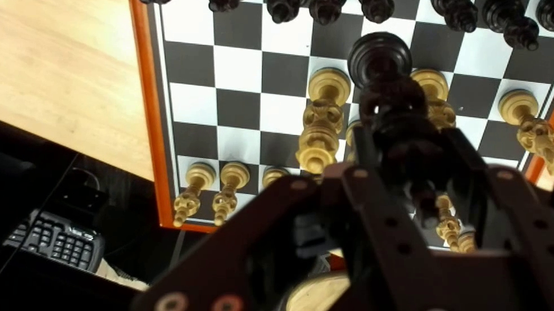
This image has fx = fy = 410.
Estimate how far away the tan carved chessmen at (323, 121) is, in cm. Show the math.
Physical span ≈ 3.0 cm
Endpoints: (303, 117), (342, 125)
Span in pixels = √((342 − 303)² + (125 − 117)²) = 40 px
Depth = focal length × physical span ÷ span in pixels = 410 × 3.0 ÷ 40 = 30.8 cm
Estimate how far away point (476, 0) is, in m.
0.31
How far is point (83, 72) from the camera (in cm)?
38.0
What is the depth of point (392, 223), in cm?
9.6
